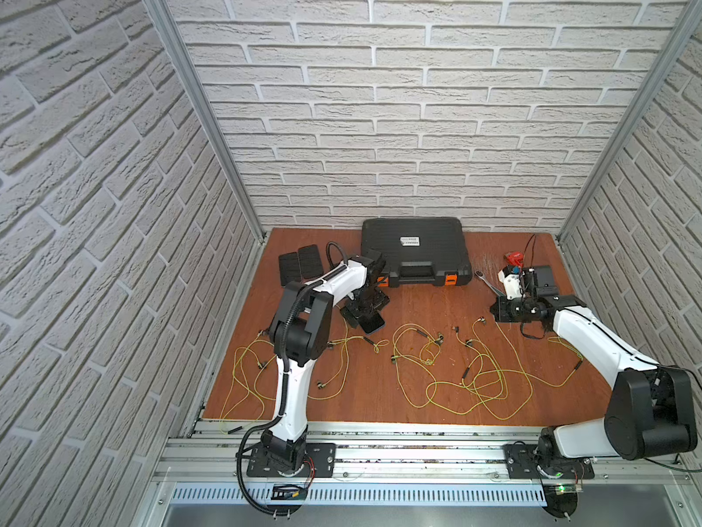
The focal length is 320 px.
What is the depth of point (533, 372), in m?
0.902
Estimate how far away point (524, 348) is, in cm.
94.7
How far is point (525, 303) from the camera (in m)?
0.746
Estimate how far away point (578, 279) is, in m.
1.167
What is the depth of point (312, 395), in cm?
85.5
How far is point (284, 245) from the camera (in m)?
1.198
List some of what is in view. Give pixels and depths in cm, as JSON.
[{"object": "black plastic tool case", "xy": [410, 247], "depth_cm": 109.9}, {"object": "purple-edged smartphone", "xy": [289, 265], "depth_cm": 113.2}, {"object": "black smartphone", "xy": [310, 266], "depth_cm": 115.1}]
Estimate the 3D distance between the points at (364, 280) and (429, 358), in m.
0.329
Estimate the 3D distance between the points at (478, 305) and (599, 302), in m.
0.408
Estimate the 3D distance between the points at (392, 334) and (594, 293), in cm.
70.4
